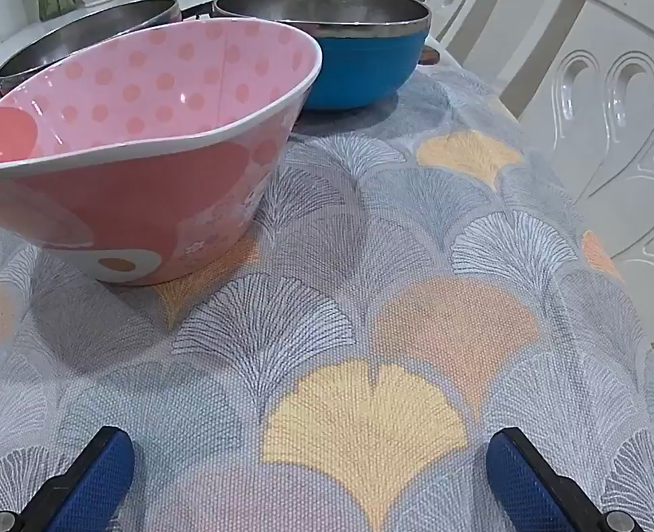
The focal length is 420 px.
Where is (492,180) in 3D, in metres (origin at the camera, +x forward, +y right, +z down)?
(0.186, 0.079, -0.042)

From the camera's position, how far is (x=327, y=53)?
0.178m

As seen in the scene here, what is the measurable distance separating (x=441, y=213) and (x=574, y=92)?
0.208 meters

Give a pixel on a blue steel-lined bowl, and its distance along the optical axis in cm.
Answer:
[357, 45], 17.8 cm

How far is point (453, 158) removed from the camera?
0.648 ft

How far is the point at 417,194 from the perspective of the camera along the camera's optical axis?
0.580 ft

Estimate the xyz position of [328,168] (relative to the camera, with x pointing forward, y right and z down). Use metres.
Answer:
(0.189, 0.001, -0.045)

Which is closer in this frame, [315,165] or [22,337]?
[22,337]

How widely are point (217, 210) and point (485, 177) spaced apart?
133 mm

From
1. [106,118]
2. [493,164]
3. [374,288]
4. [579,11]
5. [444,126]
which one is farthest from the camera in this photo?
[579,11]

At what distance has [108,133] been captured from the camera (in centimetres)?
17.9

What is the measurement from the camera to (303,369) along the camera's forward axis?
0.397 feet

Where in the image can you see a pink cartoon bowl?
(121, 160)

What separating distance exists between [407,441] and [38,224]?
0.116m

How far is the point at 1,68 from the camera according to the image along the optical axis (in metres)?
0.190

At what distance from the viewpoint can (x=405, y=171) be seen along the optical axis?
0.619 ft

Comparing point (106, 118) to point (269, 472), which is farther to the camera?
point (106, 118)

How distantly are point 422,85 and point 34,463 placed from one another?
11.49 inches

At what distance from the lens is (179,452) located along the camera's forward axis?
102 millimetres
